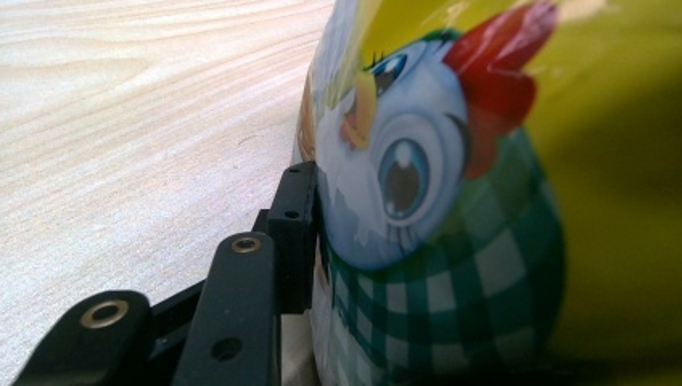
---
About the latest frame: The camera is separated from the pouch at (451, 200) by 0.052 metres.
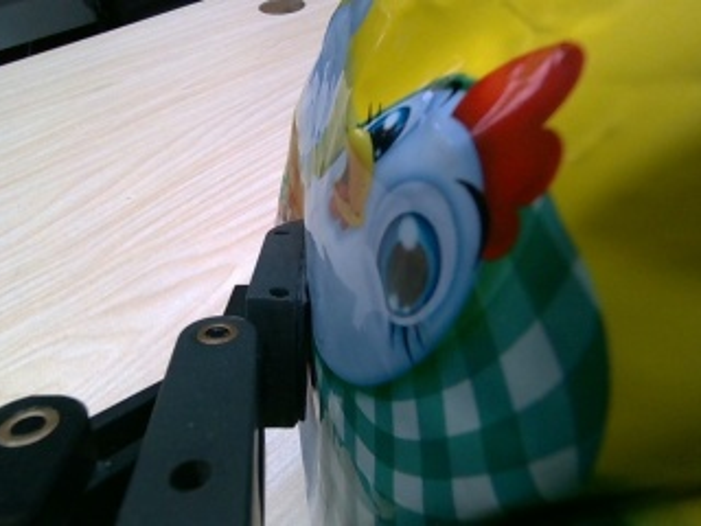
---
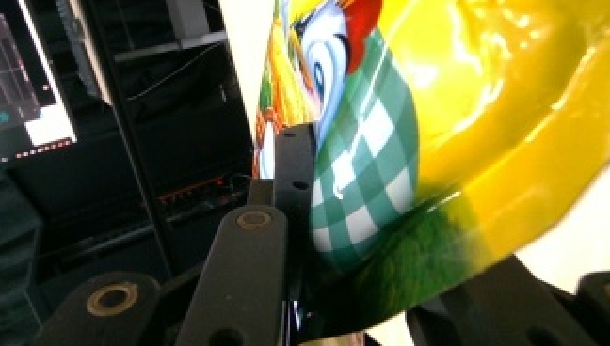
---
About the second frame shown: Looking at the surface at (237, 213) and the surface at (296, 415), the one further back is the surface at (237, 213).
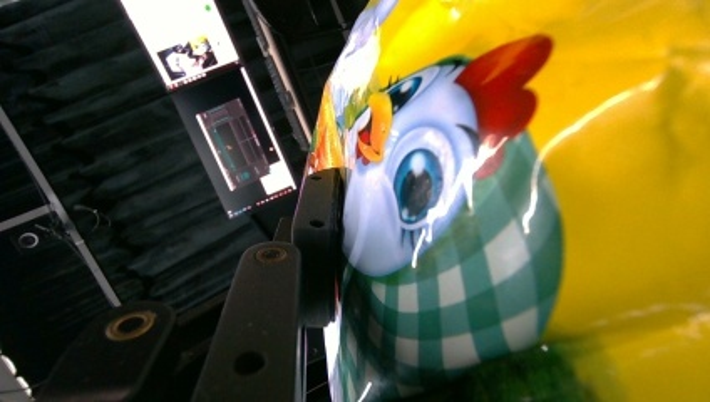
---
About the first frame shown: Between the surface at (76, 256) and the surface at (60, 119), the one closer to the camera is the surface at (76, 256).
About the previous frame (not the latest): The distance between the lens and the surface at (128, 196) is 2.033 metres.
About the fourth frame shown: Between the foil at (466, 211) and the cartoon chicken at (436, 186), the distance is 0.008 metres.
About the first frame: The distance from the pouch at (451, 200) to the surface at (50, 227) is 0.114 metres.
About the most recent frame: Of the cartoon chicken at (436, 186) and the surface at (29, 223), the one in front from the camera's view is the cartoon chicken at (436, 186).
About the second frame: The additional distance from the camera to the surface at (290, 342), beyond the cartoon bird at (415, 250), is 0.026 metres.
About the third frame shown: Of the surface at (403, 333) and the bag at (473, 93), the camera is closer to the bag at (473, 93).
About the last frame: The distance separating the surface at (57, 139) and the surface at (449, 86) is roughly 2.568 metres.
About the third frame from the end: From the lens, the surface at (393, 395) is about 0.067 metres away.
